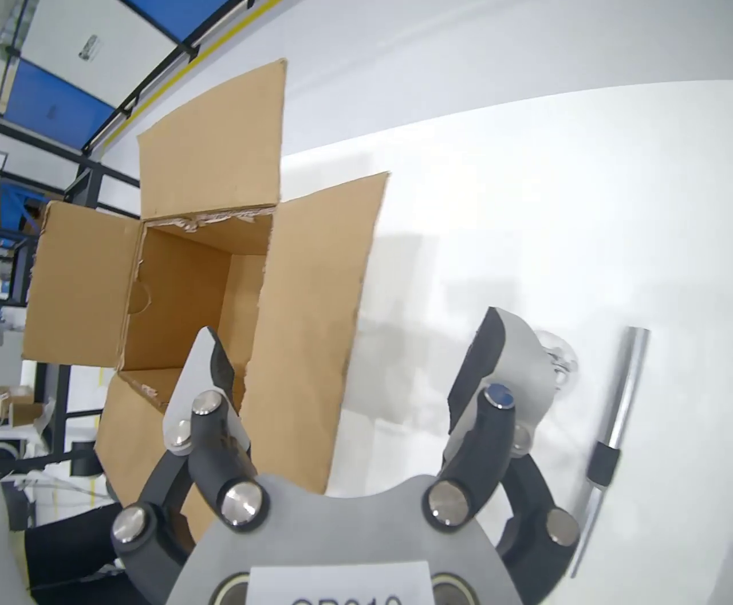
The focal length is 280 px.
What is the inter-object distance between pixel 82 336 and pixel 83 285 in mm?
73

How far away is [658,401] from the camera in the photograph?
0.212 metres

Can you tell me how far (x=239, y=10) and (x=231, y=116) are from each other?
2.491 m

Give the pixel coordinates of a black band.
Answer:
(604, 464)

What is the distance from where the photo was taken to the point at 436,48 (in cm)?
105.8

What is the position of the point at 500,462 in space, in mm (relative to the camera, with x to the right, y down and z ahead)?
(33, 38, 66)

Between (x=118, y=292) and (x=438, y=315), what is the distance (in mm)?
454

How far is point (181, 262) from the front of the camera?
453 mm

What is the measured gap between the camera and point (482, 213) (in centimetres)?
30.5

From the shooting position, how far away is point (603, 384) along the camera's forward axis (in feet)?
0.766

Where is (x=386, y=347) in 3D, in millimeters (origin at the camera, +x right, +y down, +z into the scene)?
(28, 55, 346)

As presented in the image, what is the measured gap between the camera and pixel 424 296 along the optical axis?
12.94 inches

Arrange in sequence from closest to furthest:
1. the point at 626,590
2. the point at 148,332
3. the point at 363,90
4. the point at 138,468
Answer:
the point at 626,590, the point at 138,468, the point at 148,332, the point at 363,90

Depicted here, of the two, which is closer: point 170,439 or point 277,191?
point 170,439

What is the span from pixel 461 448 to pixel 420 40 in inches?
61.72

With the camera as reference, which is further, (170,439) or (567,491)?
(567,491)

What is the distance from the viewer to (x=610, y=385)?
23.1 centimetres

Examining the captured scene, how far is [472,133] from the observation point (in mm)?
322
